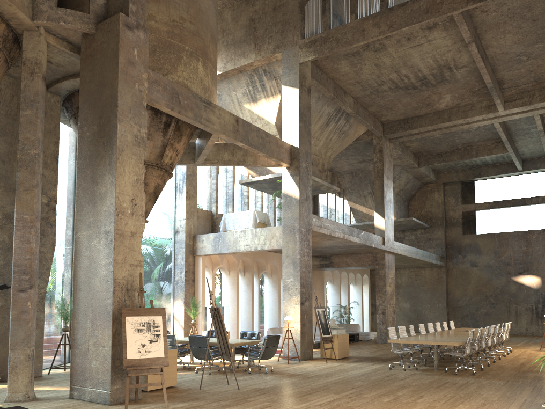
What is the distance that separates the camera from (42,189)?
1046 centimetres

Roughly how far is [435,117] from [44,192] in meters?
15.1

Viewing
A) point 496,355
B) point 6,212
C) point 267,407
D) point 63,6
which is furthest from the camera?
point 496,355

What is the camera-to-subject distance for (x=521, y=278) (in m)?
25.1

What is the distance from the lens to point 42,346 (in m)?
10.2

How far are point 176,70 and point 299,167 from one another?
15.5 ft

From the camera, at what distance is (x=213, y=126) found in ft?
37.6

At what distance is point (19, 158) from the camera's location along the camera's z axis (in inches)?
322

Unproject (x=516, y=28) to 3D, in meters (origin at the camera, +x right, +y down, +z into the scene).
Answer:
(6.88, -4.90, 14.10)

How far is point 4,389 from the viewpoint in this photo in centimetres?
846

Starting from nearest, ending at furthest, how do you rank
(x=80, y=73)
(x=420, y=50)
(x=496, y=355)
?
(x=80, y=73) < (x=496, y=355) < (x=420, y=50)

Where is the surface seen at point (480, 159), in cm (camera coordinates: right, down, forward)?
(1114, -235, 2577)

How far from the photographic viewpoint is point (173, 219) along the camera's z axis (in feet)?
169

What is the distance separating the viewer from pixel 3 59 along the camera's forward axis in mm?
8749

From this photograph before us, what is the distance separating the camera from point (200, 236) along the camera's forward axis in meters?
16.4

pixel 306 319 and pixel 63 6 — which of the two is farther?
pixel 306 319

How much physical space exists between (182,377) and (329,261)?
12.1 m

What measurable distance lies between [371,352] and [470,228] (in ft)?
47.7

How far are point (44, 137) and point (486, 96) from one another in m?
15.3

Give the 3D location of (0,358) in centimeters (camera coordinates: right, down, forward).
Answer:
(-563, 316, 940)

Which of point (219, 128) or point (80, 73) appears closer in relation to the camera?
point (80, 73)

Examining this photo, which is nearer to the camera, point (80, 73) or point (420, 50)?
point (80, 73)

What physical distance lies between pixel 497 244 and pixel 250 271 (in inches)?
601
